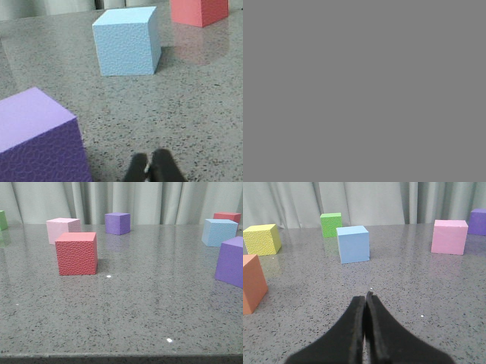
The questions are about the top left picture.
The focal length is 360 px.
[INFO] the red cube at x=199, y=0 distance (gripper tips): 16.3 inches
[INFO] sideways move to the purple cube at x=21, y=161: Left by 2.8 inches
[INFO] TCP to the purple cube at x=21, y=161 along tool axis: 2.6 inches
